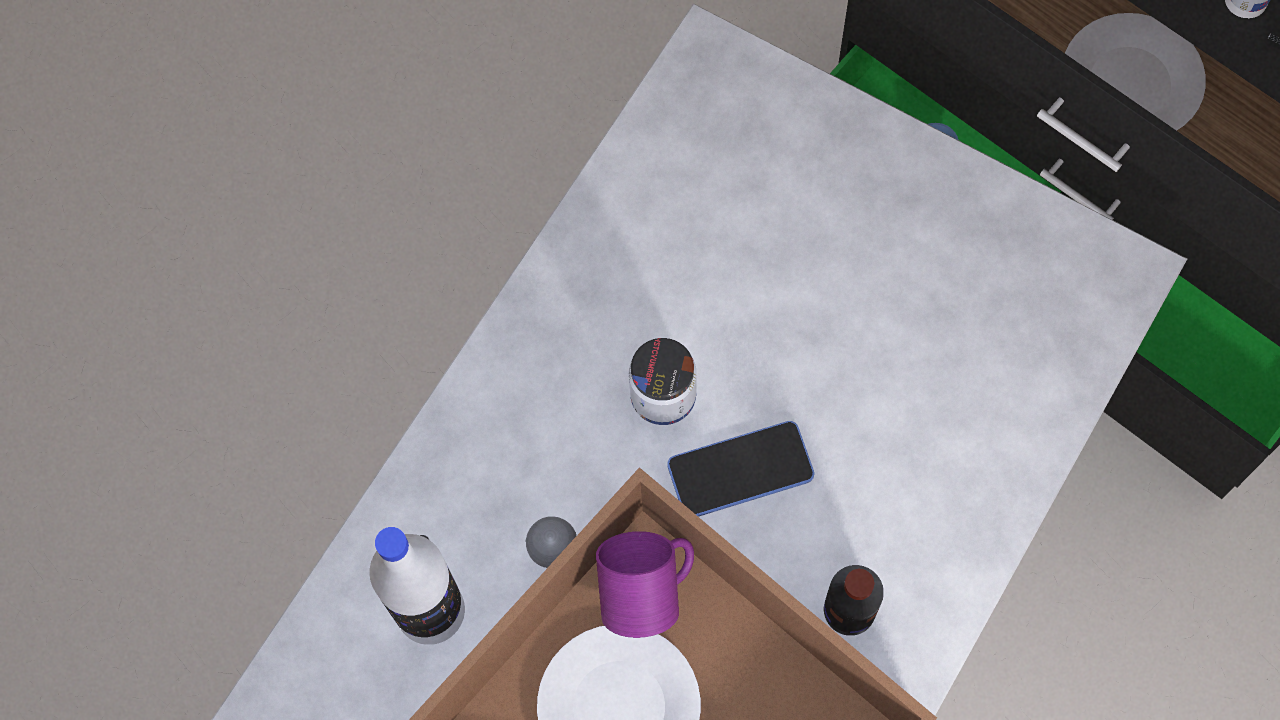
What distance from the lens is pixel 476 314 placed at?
3.06 metres

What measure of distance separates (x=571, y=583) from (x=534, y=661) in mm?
93

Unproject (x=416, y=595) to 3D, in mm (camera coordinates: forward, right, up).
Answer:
(1911, -222, -234)

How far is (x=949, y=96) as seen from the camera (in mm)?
2739

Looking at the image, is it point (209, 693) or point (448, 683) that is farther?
point (209, 693)

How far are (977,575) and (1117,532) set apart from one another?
880mm

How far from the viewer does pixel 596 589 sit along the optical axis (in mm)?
2111

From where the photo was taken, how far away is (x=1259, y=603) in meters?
2.87

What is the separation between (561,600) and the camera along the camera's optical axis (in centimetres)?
210.7

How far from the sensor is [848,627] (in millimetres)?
2052

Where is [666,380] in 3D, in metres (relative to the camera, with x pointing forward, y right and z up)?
(2.091, 0.029, -0.022)

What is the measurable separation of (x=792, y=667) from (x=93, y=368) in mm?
1445

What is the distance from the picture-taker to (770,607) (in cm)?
204.8

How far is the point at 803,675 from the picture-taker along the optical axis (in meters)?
2.07

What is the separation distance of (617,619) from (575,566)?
72 millimetres

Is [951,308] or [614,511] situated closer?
[614,511]

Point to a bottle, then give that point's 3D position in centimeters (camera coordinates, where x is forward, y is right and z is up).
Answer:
[416,586], at (190.2, -22.1, -22.4)
